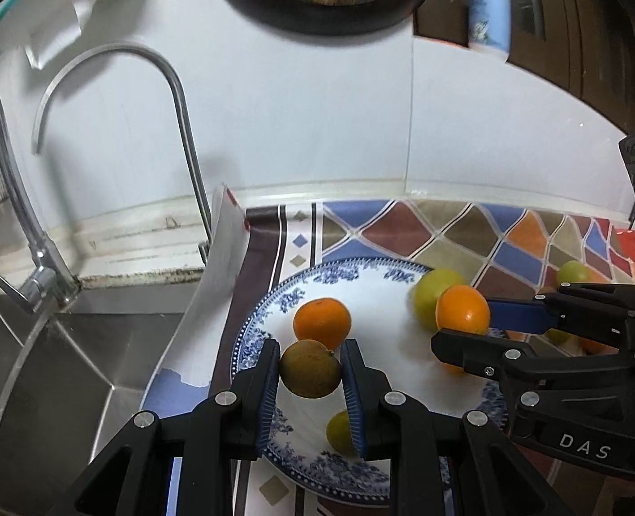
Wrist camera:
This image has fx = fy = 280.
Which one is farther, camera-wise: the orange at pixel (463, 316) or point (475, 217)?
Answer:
point (475, 217)
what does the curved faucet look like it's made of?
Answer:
It looks like shiny metal.
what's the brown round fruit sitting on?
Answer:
a patterned plate
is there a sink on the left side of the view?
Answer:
Yes, there's a sink on the left.
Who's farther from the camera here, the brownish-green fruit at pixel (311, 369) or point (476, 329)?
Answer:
point (476, 329)
